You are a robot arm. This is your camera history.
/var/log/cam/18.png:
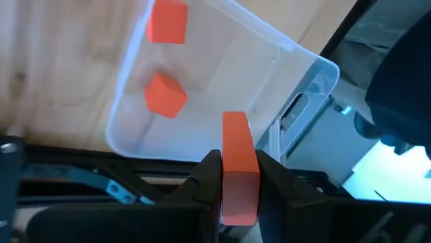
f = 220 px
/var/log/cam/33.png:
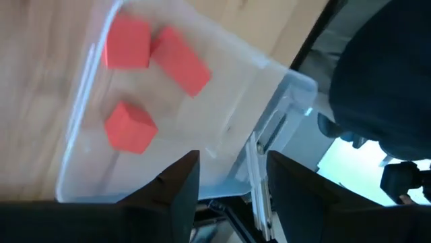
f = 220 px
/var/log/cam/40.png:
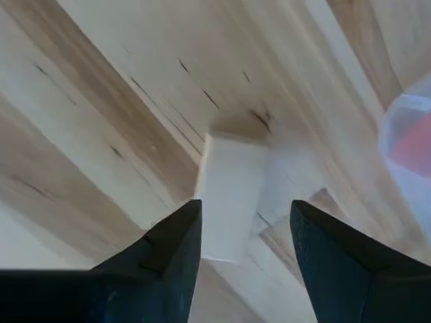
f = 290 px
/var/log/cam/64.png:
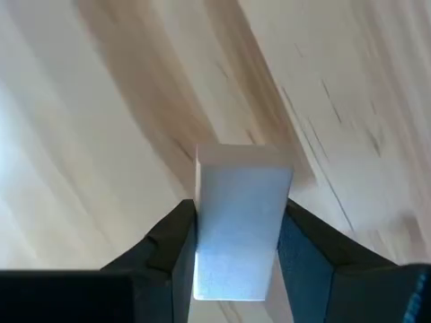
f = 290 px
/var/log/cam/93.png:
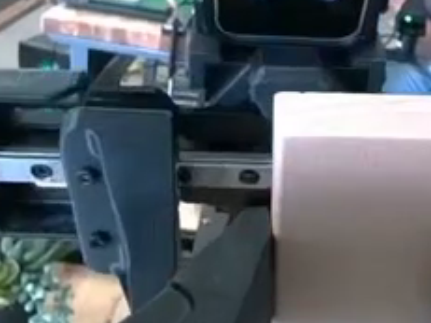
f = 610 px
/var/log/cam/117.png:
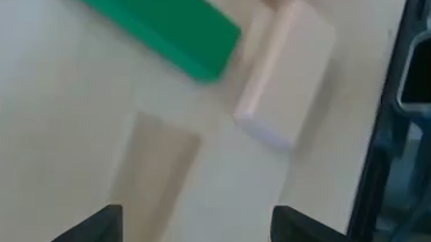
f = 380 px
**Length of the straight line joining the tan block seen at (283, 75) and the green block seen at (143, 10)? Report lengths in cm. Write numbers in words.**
seven centimetres

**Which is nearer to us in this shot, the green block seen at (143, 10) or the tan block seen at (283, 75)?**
the green block

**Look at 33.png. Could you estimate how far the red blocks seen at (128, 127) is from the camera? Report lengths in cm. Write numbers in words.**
seventeen centimetres

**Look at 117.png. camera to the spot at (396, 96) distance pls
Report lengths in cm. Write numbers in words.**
twenty-two centimetres

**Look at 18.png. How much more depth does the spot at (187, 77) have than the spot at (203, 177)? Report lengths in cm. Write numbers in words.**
seventeen centimetres

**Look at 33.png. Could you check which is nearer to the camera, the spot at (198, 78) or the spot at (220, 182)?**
the spot at (198, 78)

